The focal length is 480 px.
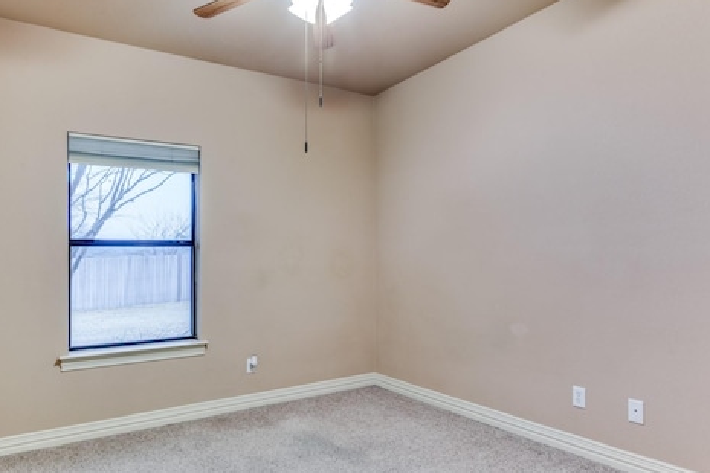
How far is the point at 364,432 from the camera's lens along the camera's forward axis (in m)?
3.16

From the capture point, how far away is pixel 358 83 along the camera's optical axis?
4145 mm

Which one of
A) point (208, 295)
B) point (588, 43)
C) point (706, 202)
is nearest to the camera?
point (706, 202)

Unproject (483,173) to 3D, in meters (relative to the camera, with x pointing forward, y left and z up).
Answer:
(3.45, -0.88, 0.43)

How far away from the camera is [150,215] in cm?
340

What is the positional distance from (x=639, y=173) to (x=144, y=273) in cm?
312

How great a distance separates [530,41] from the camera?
10.4 feet

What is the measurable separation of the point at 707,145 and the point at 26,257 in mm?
3739

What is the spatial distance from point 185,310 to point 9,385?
1.17m

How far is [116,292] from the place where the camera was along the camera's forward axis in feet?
10.7

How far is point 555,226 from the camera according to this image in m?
3.01

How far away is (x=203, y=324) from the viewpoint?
11.5 ft

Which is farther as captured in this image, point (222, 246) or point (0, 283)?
point (222, 246)

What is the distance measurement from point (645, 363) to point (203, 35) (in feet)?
10.6

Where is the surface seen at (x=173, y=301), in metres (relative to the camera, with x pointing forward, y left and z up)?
(3.48, 1.35, -0.48)

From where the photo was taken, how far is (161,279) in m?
3.43

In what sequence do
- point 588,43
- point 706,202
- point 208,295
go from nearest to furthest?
point 706,202
point 588,43
point 208,295

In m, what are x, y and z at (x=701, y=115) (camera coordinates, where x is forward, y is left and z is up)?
(2.41, -1.62, 0.56)

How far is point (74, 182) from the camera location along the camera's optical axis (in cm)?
311

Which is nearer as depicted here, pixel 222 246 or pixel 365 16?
pixel 365 16

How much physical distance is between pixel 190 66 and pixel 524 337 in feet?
9.82

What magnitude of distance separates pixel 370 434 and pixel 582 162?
2110 mm
